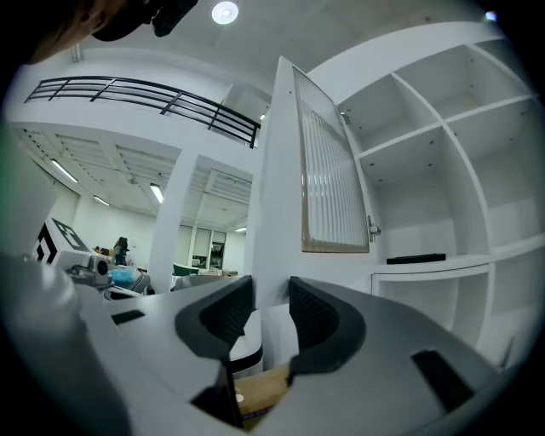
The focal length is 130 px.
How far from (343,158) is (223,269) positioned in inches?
258.57

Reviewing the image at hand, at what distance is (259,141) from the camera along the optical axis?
1.893m

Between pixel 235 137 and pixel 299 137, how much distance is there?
230.8 centimetres

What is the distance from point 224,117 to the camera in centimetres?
189.3

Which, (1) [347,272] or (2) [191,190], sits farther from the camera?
(2) [191,190]

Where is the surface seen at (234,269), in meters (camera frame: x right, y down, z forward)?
(-1.852, 2.650, 5.770)

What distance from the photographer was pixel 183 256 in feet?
15.910

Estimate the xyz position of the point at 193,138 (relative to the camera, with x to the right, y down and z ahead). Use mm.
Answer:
(-1002, -960, 1337)

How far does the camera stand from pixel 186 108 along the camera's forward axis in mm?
1496

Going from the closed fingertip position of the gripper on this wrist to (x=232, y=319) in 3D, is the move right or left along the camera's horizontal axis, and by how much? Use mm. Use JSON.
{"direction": "left", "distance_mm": 19}

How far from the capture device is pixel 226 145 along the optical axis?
1.572 m

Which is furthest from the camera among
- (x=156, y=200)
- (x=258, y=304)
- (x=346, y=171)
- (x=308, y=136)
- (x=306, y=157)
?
(x=156, y=200)

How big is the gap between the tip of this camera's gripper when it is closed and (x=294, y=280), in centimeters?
2.7

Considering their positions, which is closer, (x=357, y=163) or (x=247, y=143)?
(x=357, y=163)

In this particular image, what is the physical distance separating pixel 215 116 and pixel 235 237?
5.214m

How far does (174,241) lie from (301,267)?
55.86 inches

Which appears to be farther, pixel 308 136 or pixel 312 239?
pixel 308 136

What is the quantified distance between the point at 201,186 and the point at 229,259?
4457 millimetres

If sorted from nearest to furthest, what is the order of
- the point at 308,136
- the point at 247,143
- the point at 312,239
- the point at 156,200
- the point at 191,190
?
the point at 312,239, the point at 308,136, the point at 247,143, the point at 191,190, the point at 156,200

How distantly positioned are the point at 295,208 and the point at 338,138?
0.270 metres

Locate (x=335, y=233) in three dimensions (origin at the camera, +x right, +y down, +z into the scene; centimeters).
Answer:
(8.5, 2.6, 16.4)

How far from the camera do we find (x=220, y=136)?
154.1cm

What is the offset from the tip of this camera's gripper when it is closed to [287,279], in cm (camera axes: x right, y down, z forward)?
(2.0, 0.6, 0.1)

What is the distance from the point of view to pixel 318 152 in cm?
17.3

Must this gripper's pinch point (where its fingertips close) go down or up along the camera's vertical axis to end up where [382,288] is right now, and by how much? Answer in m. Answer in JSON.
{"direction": "down", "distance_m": 0.128}

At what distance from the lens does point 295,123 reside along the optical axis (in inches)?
6.49

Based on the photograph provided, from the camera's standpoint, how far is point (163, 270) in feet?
3.165
